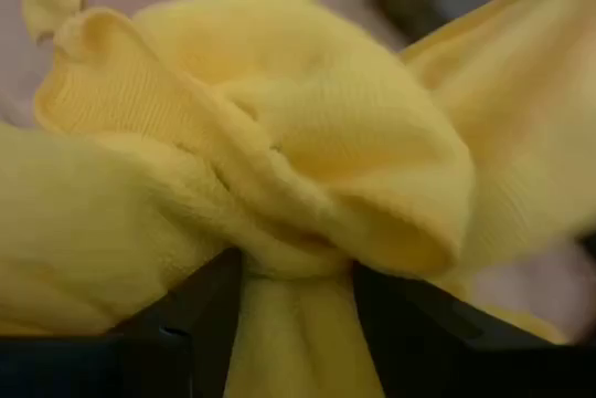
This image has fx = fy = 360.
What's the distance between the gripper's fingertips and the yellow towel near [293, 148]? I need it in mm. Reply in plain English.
The straight-line distance between the gripper tips and the yellow towel near [293, 148] is 37 millimetres.

